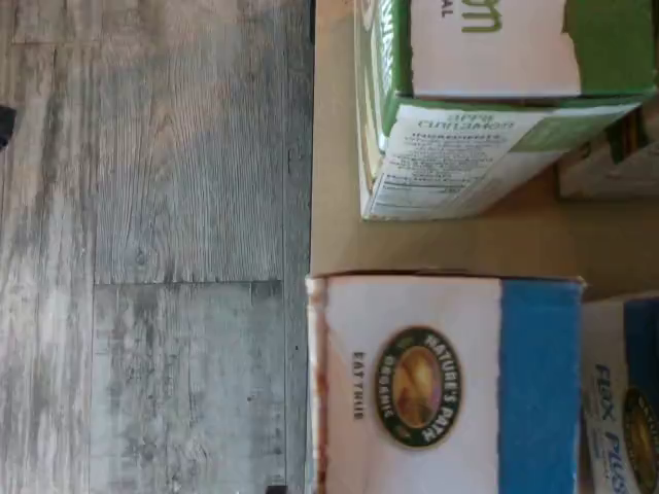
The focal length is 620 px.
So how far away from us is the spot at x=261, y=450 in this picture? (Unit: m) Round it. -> 0.42
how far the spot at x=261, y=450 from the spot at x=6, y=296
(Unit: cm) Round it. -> 21
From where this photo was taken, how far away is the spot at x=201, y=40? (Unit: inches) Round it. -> 18
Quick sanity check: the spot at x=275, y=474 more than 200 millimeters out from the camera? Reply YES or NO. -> YES.
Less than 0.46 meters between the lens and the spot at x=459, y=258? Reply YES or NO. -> YES.
